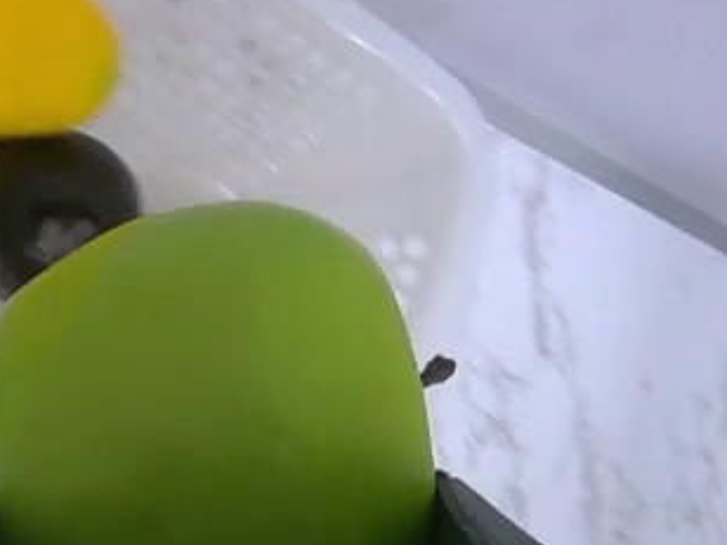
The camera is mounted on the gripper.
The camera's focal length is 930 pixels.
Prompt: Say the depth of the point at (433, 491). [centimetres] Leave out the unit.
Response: 14

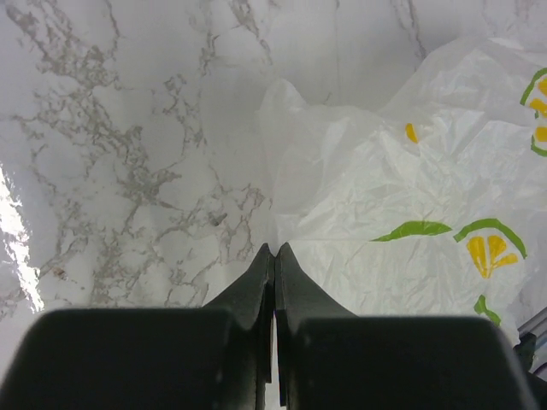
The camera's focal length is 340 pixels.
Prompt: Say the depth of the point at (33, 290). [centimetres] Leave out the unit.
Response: 18

